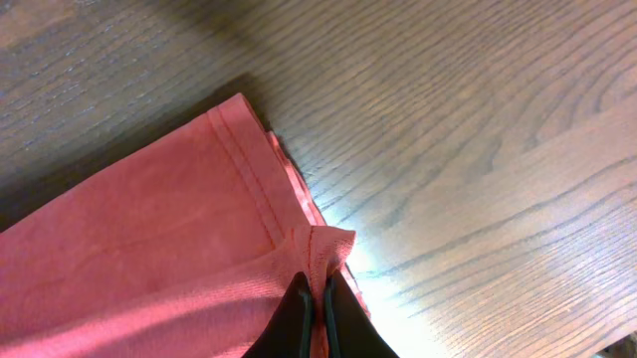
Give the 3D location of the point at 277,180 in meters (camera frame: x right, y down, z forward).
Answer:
(-0.021, 0.002, 0.174)

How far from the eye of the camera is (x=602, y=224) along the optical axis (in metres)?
0.26

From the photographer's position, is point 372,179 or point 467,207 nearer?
point 372,179

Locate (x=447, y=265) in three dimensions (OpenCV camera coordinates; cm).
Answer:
(9.8, 6.5, 23.9)

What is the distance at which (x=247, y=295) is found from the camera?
18.0 cm

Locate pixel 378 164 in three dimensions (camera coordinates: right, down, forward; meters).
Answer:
(0.038, -0.008, 0.196)

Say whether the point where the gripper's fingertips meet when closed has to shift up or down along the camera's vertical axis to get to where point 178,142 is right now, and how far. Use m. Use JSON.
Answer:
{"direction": "up", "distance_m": 0.053}

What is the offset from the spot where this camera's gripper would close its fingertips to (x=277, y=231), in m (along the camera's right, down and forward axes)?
(-0.021, -0.006, 0.082)

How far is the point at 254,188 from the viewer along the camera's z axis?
0.17 metres

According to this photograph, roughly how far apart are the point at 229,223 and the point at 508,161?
18.6cm

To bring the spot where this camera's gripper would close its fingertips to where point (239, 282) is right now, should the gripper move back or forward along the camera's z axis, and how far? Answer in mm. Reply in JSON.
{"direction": "forward", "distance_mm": 83}

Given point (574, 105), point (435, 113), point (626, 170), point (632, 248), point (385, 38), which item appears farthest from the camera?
point (632, 248)

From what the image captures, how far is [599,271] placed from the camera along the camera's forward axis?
11.14 inches

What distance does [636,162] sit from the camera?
9.62 inches

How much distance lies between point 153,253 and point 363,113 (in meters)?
0.14

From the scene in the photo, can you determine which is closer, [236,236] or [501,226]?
[236,236]

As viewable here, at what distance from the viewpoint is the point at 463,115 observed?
0.20 meters

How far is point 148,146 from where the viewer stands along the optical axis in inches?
6.40

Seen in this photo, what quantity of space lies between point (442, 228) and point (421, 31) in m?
0.13

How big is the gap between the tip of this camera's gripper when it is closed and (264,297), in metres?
0.10

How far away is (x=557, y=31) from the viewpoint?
191 millimetres

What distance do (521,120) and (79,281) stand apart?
0.916 feet

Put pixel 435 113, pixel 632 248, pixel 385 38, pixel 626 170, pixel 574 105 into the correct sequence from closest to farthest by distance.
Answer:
1. pixel 385 38
2. pixel 435 113
3. pixel 574 105
4. pixel 626 170
5. pixel 632 248

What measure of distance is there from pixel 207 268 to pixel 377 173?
11.2 centimetres

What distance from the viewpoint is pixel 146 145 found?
0.16 meters

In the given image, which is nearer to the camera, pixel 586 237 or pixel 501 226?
pixel 501 226

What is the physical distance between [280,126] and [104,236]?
10.9cm
